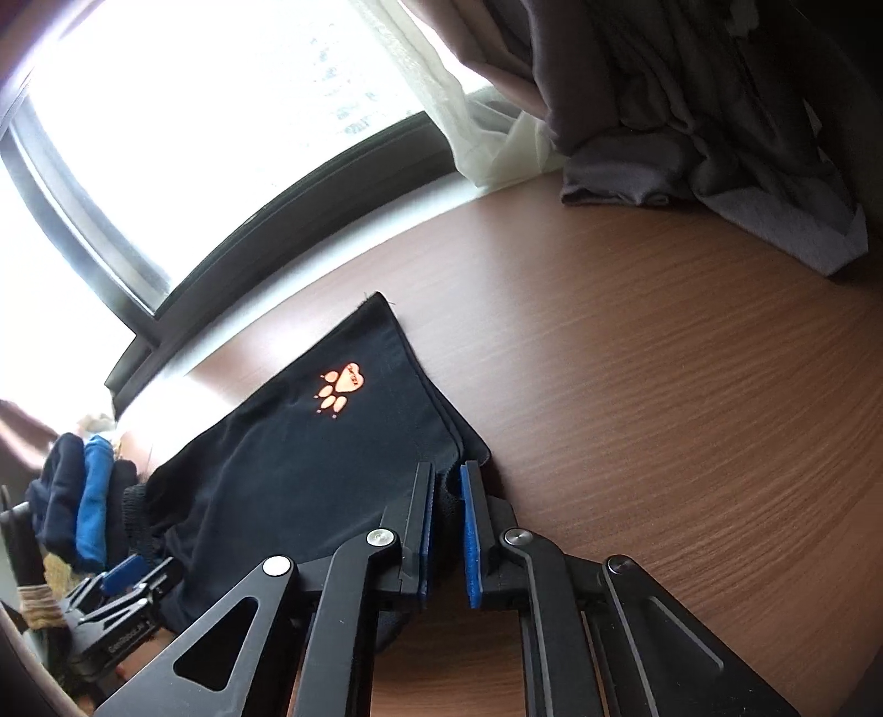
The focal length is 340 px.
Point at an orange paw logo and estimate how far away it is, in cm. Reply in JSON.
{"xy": [345, 381], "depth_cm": 23.0}
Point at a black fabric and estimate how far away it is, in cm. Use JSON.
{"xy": [290, 479], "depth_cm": 19.8}
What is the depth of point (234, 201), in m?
0.432
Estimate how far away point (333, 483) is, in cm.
18.4
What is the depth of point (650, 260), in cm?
19.0
